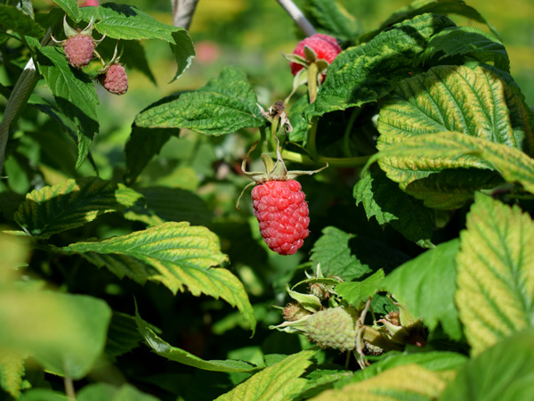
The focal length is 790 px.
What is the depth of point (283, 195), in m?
0.283
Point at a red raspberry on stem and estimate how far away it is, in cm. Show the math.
Position in the image: (279, 204)
Edge pixels: (254, 144), (292, 254)
Size in the image = sqrt((292 - 254)^2 + (254 - 144)^2) = 116 px
Actual size ≈ 4.2 cm
Distance from the camera = focal length * actual size / size in the image = 790 * 4.2 / 116 = 28.6 cm
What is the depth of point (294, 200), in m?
0.284
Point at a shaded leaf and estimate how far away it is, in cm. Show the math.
Position in the image: (170, 261)
Edge pixels: (56, 249), (241, 284)
Size in the image = sqrt((241 - 56)^2 + (284 - 249)^2) = 188 px
Actual size ≈ 6.2 cm
Distance from the camera = focal length * actual size / size in the image = 790 * 6.2 / 188 = 26.1 cm
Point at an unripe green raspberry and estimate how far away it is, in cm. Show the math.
Position in the image: (333, 329)
Edge pixels: (306, 326), (355, 331)
Size in the image = sqrt((355 - 306)^2 + (331 - 326)^2) = 49 px
Actual size ≈ 1.5 cm
Distance from the camera = focal length * actual size / size in the image = 790 * 1.5 / 49 = 24.2 cm
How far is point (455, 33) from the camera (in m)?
0.279
